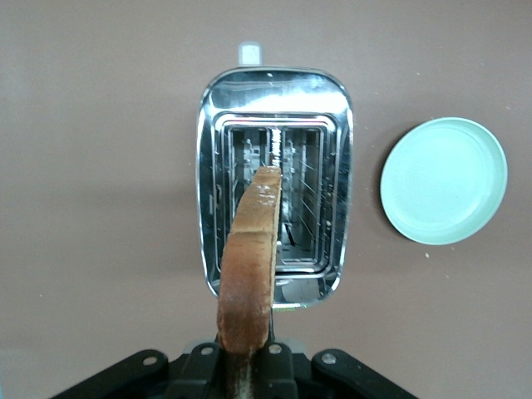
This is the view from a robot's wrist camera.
The blue plate at [444, 179] width (millimetres)? Roughly is fine. 197 mm
Tell me the width of the bread slice at [248, 258] in the real world. Measure in millimetres. Roughly is fine. 20 mm
what depth is the blue plate at [444, 179] at
Measure in millimetres. Roughly is fine. 507 mm
